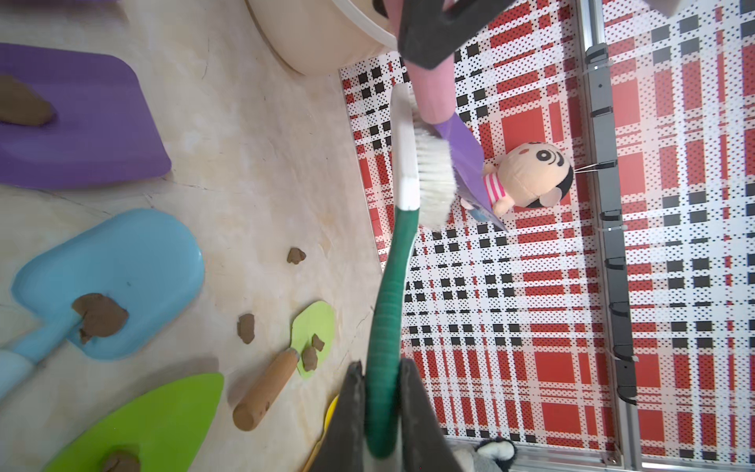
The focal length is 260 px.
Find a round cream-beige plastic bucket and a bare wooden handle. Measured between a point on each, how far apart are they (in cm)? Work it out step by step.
Round cream-beige plastic bucket: at (323, 35), depth: about 32.5 cm
Bare wooden handle: at (253, 407), depth: about 21.3 cm
Gap in the image plane: about 35.9 cm
Depth gap = 32.5 - 21.3 = 11.2 cm
Total distance = sqrt(gap in the image plane^2 + depth gap^2) = sqrt(35.9^2 + 11.2^2) = 37.6 cm
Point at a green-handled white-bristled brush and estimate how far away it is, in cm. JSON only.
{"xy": [423, 169], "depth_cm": 12.5}
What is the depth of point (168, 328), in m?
0.20
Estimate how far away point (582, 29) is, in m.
0.43
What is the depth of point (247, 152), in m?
0.29
